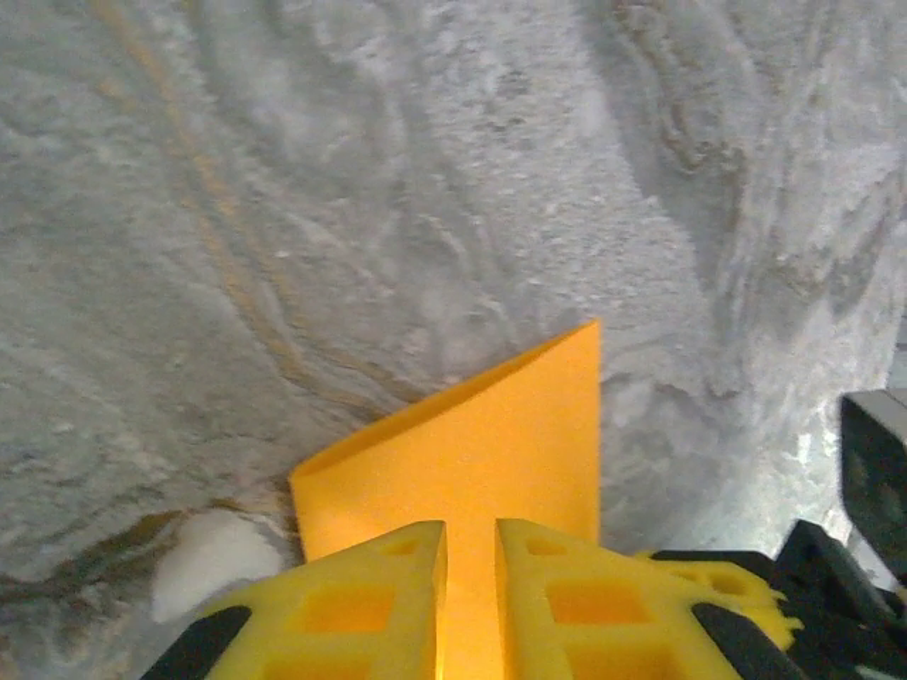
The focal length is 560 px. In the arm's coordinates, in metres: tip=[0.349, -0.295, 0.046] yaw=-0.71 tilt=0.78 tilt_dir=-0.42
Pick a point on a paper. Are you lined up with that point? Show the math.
Paper: pixel (482, 441)
Where the gripper would land if lowered straight down: (371, 488)
Offset right in the image ≈ 0.032 m
Offset up in the image ≈ 0.001 m
Image right, in the arm's axes = (cos(yaw), sin(yaw)) = (cos(-0.71), sin(-0.71)) = (0.758, -0.652)
Image up, in the arm's axes = (-sin(yaw), cos(yaw)) = (0.652, 0.758)
Move = offset right * image right + offset up * image up = 0.032 * (0.758, -0.652) + 0.001 * (0.652, 0.758) = (0.025, -0.020) m
New position = tip + move = (0.349, -0.295) + (0.025, -0.020) = (0.374, -0.315) m
Length of the move = sqrt(0.025^2 + (-0.020)^2) = 0.032 m
Lined up (within 0.02 m)? 0.032 >= 0.02, so no
